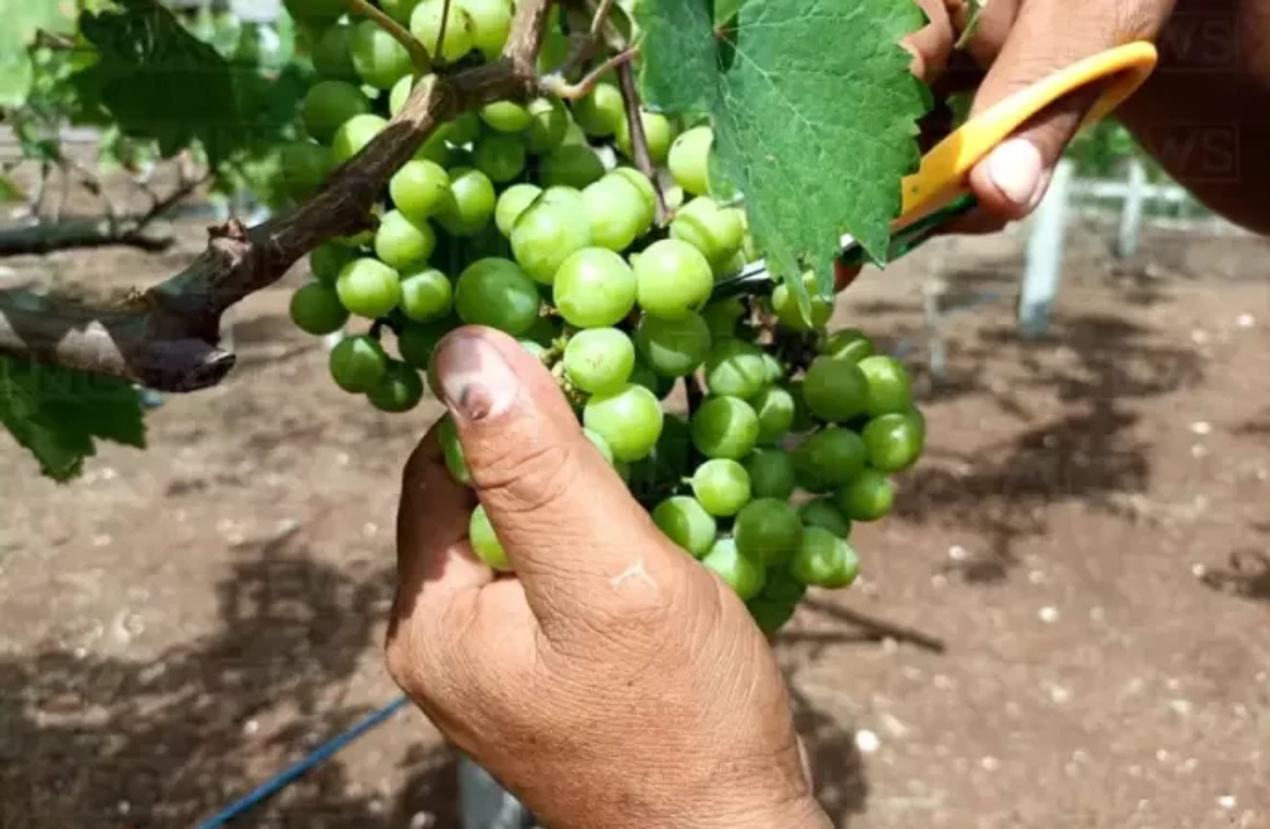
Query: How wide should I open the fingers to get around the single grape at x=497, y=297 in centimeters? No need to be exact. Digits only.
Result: 2
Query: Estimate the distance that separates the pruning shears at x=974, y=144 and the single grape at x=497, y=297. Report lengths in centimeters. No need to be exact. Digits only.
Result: 12
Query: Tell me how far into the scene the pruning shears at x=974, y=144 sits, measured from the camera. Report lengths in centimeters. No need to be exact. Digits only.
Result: 45
